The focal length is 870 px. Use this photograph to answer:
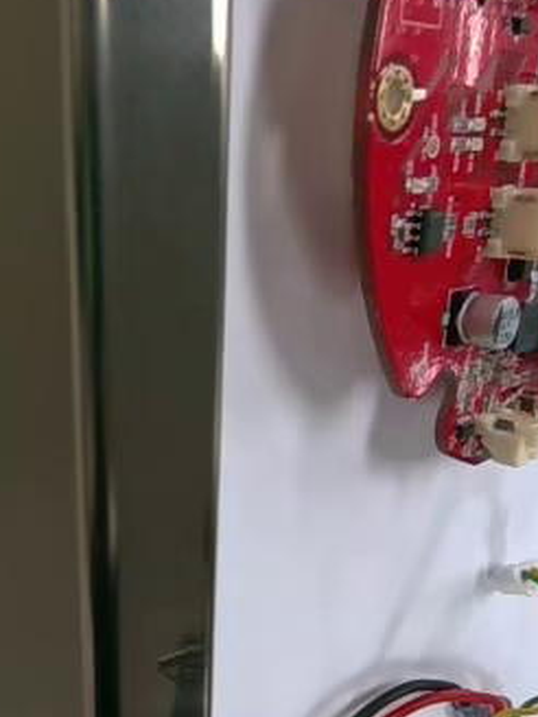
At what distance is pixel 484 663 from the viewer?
0.616ft

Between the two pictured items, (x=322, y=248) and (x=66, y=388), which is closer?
(x=66, y=388)

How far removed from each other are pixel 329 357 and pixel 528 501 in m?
0.07

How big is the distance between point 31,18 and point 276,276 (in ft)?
0.15

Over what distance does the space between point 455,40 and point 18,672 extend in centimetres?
10.4

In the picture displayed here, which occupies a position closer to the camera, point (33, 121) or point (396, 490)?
point (33, 121)

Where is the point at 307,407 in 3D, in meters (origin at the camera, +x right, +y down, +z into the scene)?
(0.006, 0.008, 0.137)

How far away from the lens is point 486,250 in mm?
131

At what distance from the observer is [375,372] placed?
0.14m

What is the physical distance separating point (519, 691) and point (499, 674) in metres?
0.01

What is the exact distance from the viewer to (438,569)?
0.17 metres

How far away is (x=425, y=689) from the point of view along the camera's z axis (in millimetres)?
175

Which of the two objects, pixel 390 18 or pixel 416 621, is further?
pixel 416 621

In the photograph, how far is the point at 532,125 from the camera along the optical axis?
5.05 inches

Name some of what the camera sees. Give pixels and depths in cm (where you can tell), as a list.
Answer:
- round red circuit board (515, 121): 12.9 cm
- metal tray (156, 230)

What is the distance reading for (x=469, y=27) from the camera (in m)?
0.12

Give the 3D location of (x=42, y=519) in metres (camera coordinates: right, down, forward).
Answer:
(-0.031, 0.022, 0.113)

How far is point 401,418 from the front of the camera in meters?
0.15
